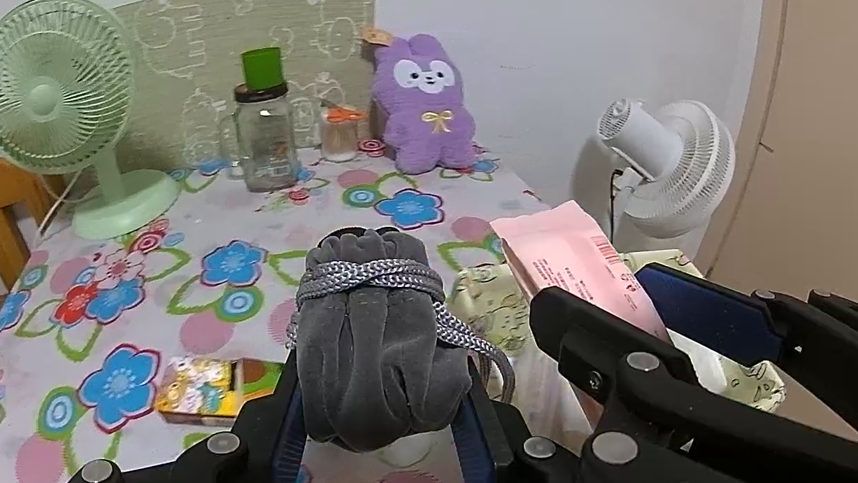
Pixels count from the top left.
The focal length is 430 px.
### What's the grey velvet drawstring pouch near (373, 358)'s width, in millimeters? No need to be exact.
46 mm.

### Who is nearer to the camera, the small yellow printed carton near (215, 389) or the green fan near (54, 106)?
The small yellow printed carton.

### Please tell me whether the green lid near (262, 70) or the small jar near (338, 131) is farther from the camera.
The small jar.

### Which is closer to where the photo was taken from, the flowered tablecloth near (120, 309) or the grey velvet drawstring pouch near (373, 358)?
The grey velvet drawstring pouch.

